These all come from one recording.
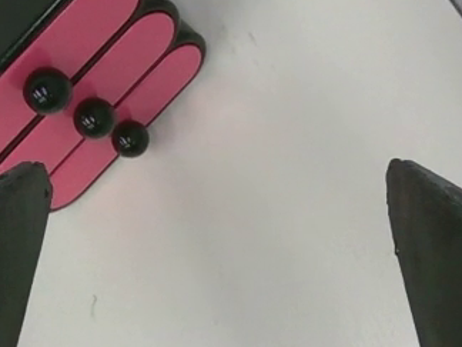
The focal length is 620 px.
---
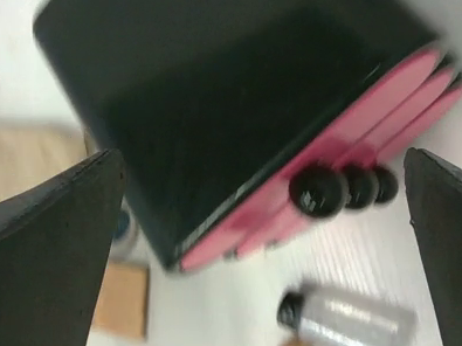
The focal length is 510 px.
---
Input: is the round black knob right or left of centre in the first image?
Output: Left.
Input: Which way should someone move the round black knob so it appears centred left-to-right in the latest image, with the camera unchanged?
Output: Left.
